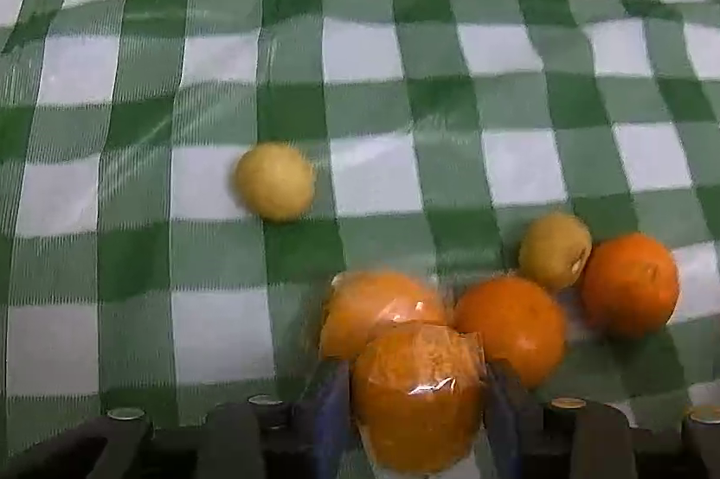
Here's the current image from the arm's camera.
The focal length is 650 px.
<question>Suppose the wrist-camera picture is spun 180 degrees. Of the orange @ (517, 325) or the small yellowish fruit @ (272, 176), which ends up closer to the image's top?</question>
<answer>The orange.</answer>
<question>If the image's left-right axis were reversed, which side of the small yellowish fruit @ (272, 176) would the orange @ (517, 325) be on: right or left?</question>
<answer>Left.</answer>
